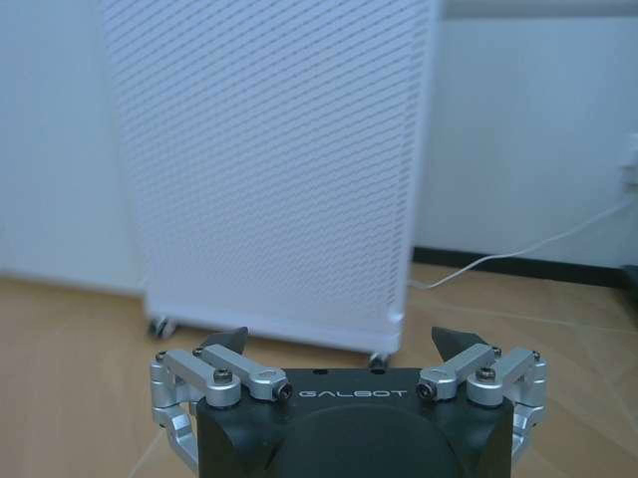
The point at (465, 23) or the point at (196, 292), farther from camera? point at (465, 23)
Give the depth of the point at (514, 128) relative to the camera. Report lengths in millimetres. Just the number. 1019
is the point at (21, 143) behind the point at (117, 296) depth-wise No.
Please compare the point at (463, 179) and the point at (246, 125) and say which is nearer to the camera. point at (246, 125)
